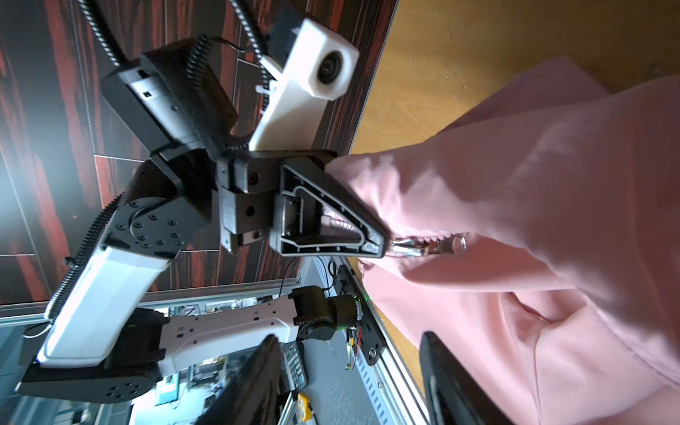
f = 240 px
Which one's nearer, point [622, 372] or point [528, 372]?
point [622, 372]

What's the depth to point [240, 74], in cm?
48.3

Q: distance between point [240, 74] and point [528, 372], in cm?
59.9

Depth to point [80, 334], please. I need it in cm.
24.3

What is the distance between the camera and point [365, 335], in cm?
47.3

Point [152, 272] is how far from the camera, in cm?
23.2

